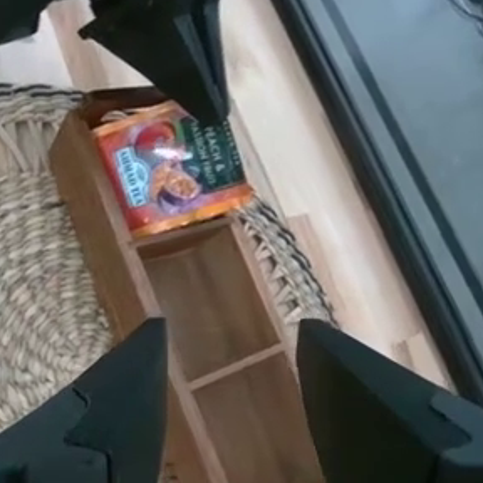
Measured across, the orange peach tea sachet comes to 0.07 m.
